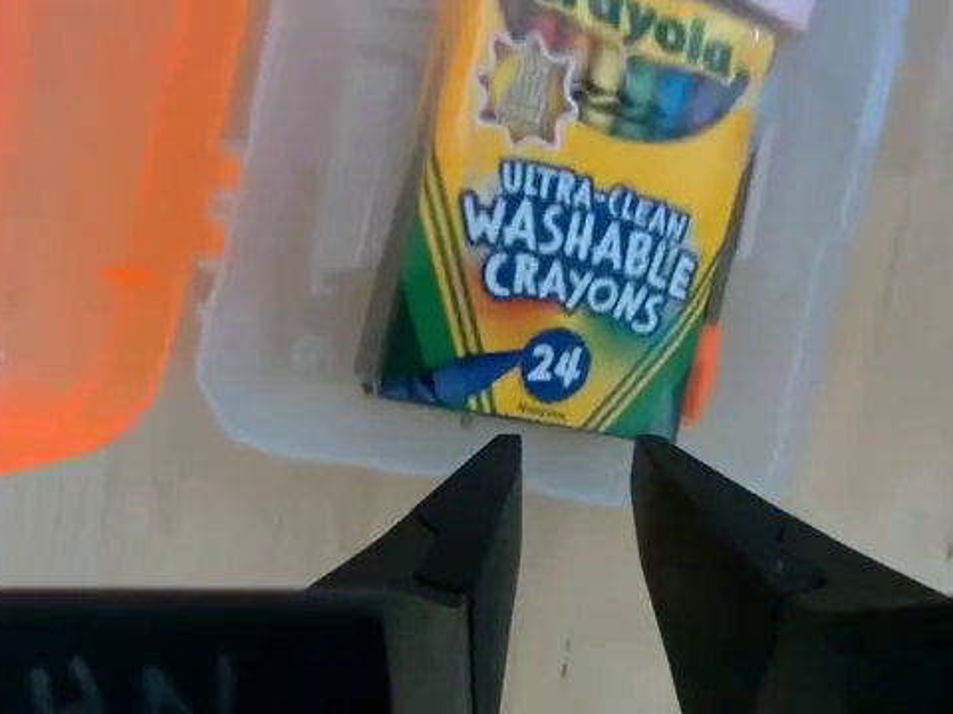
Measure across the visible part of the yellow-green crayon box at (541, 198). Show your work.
True size ~ 7.2 cm
Edge pixels: (415, 171), (723, 238)
Apparent size = sqrt((723 - 415)**2 + (238 - 171)**2) = 315 px
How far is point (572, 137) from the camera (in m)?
0.134
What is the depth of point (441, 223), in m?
0.130
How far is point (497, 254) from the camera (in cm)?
13.3
